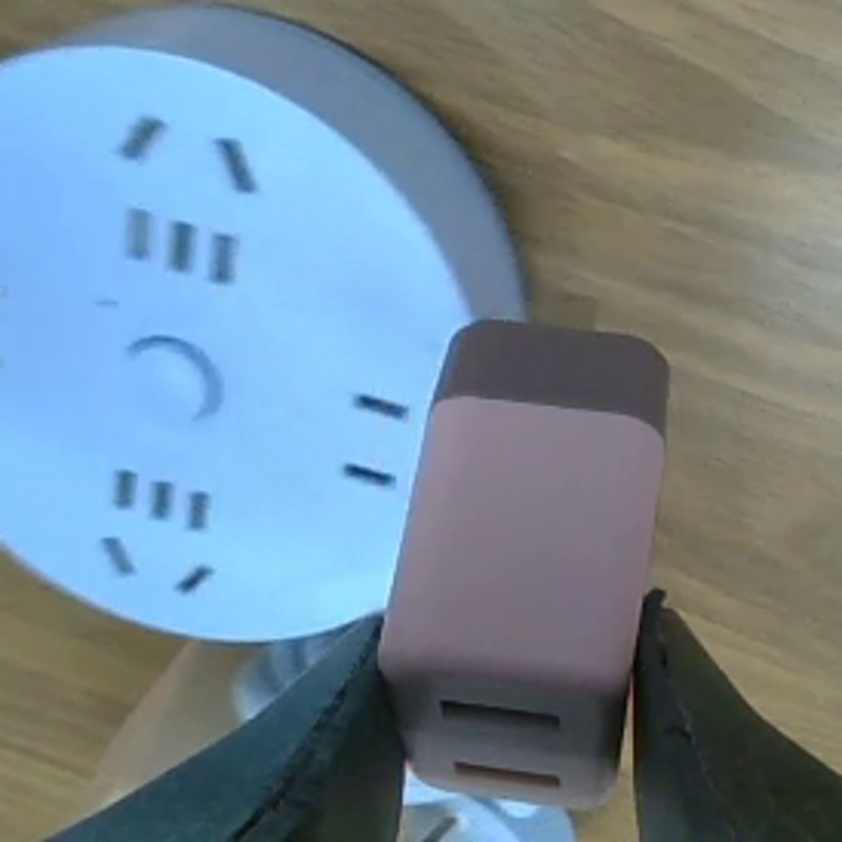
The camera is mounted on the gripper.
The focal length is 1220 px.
[request] To push the round white socket hub away from the dusty-pink rectangular plastic plug, which side of the round white socket hub does my hand go on, left or right, from the camera's view?
(A) left (B) right
[reply] B
[request] Scanning the photo from top to bottom, do you reach the round white socket hub after the dusty-pink rectangular plastic plug?
(A) yes (B) no
[reply] B
[request] If you nudge a selection box from the round white socket hub to the dusty-pink rectangular plastic plug on this image using arrow keys, do you press right or left?
(A) left (B) right
[reply] B
